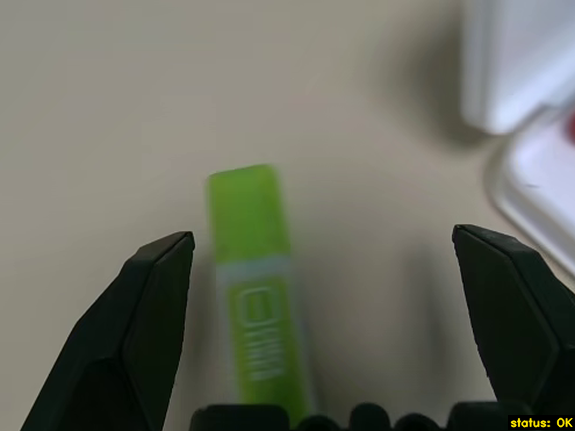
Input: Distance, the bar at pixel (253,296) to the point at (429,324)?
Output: ~56 millimeters
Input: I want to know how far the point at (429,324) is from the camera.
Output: Estimated at 141 millimeters.
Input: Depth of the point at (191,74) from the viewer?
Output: Looks like 189 millimeters.
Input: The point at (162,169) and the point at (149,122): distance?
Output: Around 22 millimeters, point to point.
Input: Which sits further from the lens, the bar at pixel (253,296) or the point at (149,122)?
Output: The point at (149,122), by depth.
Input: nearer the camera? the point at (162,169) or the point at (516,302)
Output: The point at (516,302) is in front.
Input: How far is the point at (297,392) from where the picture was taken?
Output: I'd estimate 121 millimeters.
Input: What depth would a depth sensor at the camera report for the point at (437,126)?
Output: Looks like 170 millimeters.
